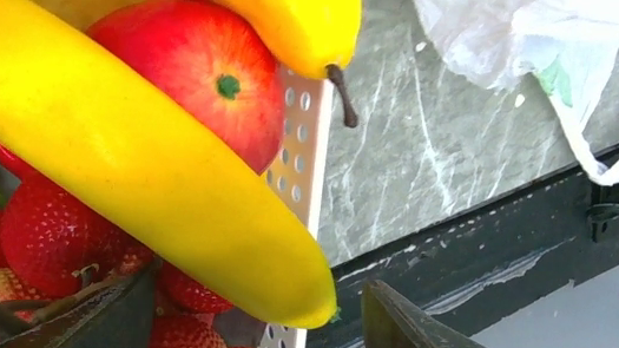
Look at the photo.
Q: Which of the yellow banana or the red apple survives longer if the picture is cropped upward from its bottom?
A: The red apple.
Q: If the yellow banana were exchanged with the red apple, would the yellow banana have to travel rightward in the camera's view?
A: Yes.
Q: Rotate this picture by 180°. Which side is the red apple on relative to the yellow banana, right or left?
A: Left.
Q: Sliding a ruler held flat across the picture from its top edge downward, which of the yellow banana or the red apple does the ruler reach first?
A: The red apple.
